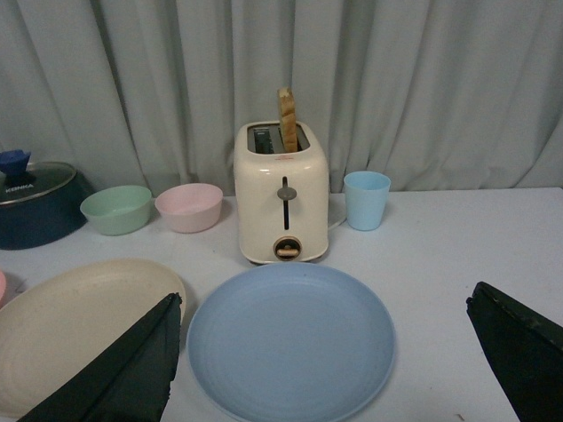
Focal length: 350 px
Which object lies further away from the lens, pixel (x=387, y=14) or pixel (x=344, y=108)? Pixel (x=344, y=108)
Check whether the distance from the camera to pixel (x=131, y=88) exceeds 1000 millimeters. No
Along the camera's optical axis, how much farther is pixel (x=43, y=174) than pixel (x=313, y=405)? Approximately 278 millimeters
